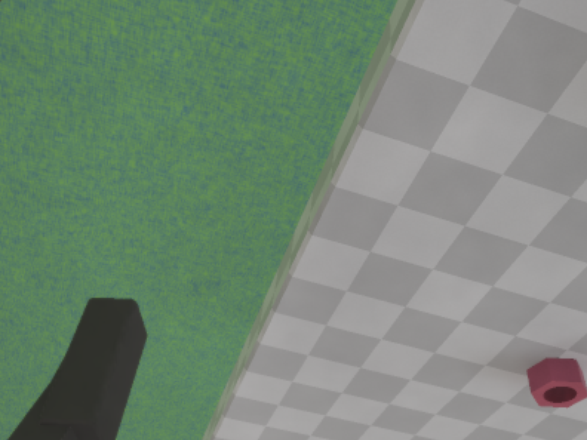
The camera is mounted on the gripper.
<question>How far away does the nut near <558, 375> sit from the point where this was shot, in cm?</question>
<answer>28.9 cm</answer>
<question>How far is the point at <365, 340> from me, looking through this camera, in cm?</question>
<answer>30.2 cm</answer>
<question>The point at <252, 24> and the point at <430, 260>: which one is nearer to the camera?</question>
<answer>the point at <430, 260></answer>
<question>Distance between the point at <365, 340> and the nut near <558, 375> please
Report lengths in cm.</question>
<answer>9.8 cm</answer>
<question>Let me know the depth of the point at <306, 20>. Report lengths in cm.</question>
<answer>112.9 cm</answer>
